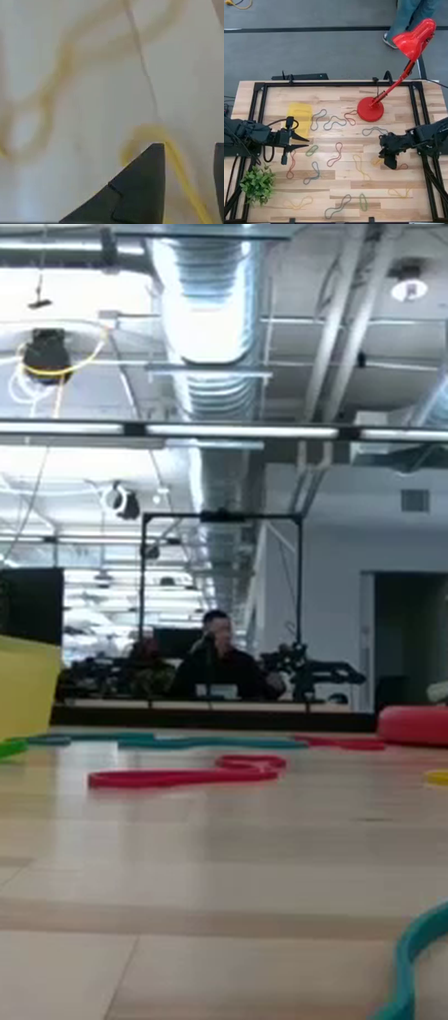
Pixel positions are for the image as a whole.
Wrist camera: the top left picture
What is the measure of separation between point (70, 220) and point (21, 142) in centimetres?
15.6

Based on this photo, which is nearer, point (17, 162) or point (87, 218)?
point (87, 218)

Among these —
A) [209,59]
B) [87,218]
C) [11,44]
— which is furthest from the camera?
[11,44]

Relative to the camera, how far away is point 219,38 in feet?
0.53

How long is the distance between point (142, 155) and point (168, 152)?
0.07m

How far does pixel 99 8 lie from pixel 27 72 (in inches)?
2.44

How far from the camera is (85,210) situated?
0.07 m

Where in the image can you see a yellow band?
(177, 191)

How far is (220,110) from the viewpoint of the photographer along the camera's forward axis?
155mm

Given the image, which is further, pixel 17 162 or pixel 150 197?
pixel 17 162

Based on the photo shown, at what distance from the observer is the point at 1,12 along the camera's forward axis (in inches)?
9.71

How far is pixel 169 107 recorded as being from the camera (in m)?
0.17

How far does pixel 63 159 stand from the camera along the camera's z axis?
0.20 metres

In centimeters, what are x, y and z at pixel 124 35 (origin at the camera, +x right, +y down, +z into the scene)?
(0.8, -4.4, 19.1)

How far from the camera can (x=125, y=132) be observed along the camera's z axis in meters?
0.18

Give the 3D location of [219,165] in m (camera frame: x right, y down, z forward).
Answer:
(0.032, 0.016, 0.095)

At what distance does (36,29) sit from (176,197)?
0.14 meters

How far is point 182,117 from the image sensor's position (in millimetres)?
164
